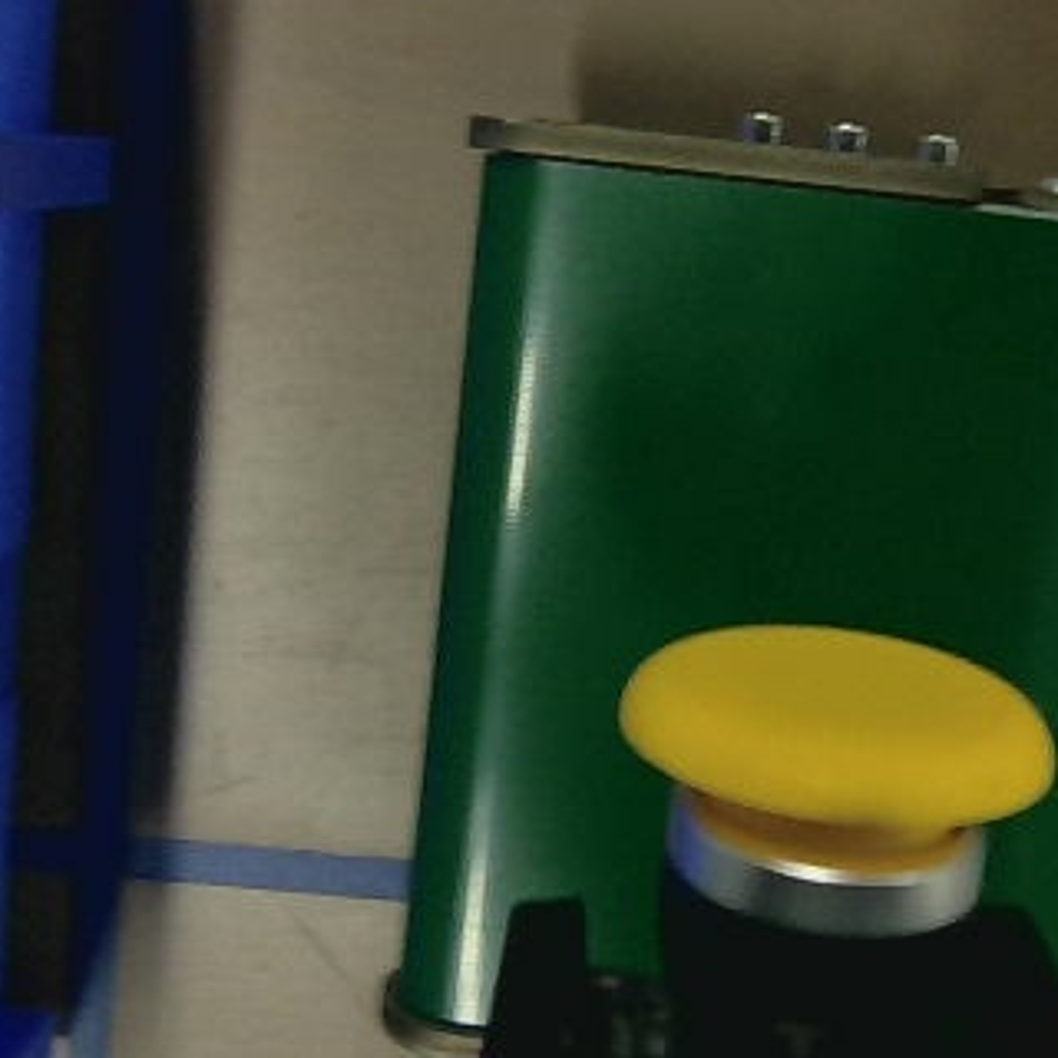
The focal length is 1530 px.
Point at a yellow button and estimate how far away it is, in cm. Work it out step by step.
Position in the image: (785, 719)
Edges: (628, 690), (1054, 768)
Size in the image = √((1054 - 628)² + (768 - 690)²) = 433 px
Physical size ≈ 4.2 cm
Distance = focal length · physical size / size in the image = 1530 · 4.2 / 433 = 14.8 cm
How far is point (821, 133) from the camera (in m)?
0.31
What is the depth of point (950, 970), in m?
0.14
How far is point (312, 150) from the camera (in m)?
0.31
